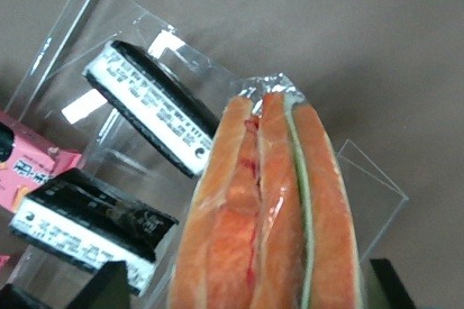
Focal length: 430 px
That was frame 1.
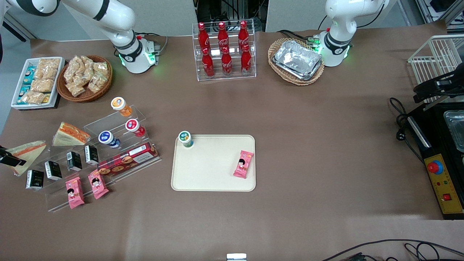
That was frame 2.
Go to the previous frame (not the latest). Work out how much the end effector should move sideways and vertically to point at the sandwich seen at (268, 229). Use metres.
Move the gripper 0.007 m to the right and 0.025 m up.

